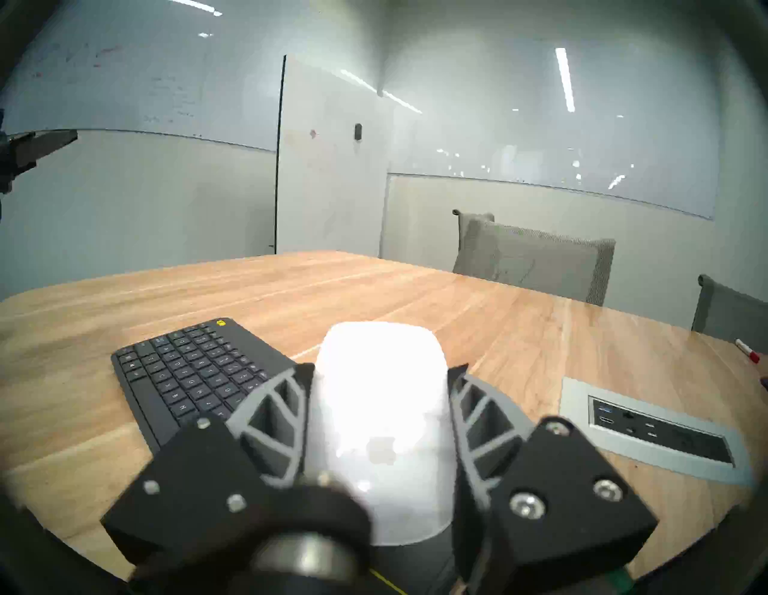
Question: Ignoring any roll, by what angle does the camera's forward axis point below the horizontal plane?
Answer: About 17 deg

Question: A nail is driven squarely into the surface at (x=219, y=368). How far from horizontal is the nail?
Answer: About 86 deg

